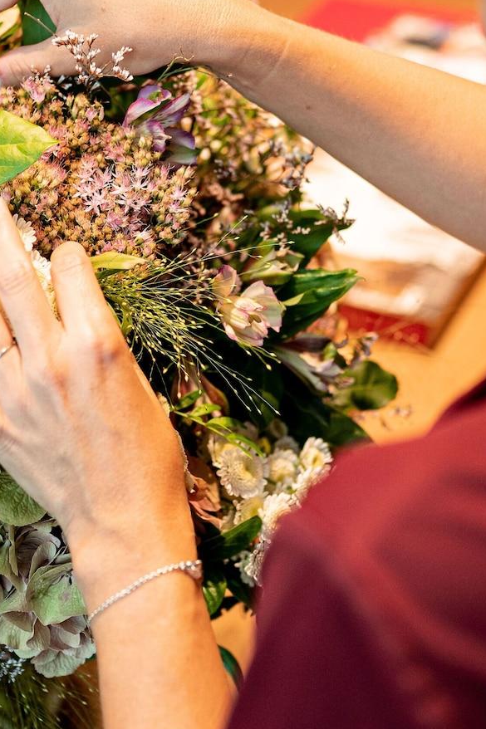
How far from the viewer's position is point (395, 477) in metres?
0.54

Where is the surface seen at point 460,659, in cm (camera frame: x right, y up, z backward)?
(7, -10, -50)

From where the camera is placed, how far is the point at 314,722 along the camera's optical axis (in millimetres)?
530

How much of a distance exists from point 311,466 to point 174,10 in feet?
1.00

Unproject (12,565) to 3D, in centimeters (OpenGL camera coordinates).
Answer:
(-12, -11, -79)

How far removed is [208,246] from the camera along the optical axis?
3.03 ft

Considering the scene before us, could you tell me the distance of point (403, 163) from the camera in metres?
1.05

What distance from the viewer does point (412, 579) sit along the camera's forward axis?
513 mm

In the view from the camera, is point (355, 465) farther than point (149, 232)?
No

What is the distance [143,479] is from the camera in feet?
2.38

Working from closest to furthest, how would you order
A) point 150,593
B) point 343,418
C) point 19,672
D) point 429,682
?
point 429,682
point 150,593
point 19,672
point 343,418

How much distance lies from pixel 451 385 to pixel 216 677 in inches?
27.8

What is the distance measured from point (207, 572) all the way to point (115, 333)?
0.21 m

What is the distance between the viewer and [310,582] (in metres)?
0.53

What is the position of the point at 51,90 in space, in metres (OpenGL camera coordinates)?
(-0.11, 0.16, -0.85)

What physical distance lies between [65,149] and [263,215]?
0.63ft

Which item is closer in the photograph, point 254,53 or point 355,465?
point 355,465

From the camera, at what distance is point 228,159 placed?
39.6 inches

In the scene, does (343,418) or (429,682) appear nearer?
(429,682)

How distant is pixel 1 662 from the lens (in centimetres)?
84

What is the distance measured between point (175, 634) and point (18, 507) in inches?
5.5

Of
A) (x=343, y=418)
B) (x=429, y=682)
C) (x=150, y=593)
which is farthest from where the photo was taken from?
(x=343, y=418)
